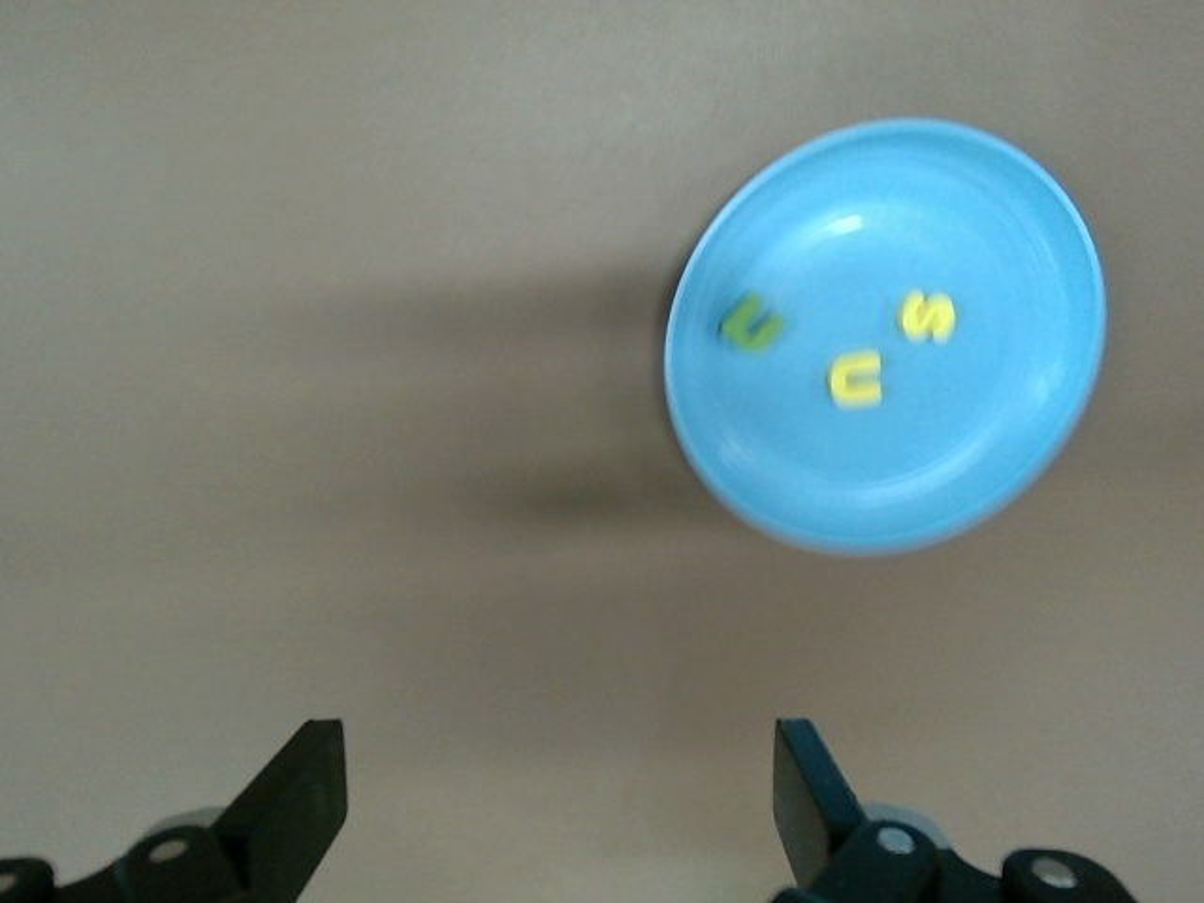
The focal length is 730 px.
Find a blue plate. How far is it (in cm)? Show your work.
Pixel: (887, 454)
Edges: (666, 335), (1105, 335)
Size in the image = 1105 - 666 = 439 px
Actual size: about 19.7 cm
Depth = focal length * actual size / size in the image = 730 * 19.7 / 439 = 32.8 cm
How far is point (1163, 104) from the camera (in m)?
0.31
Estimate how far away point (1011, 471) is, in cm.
35.3
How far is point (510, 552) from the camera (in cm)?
39.2
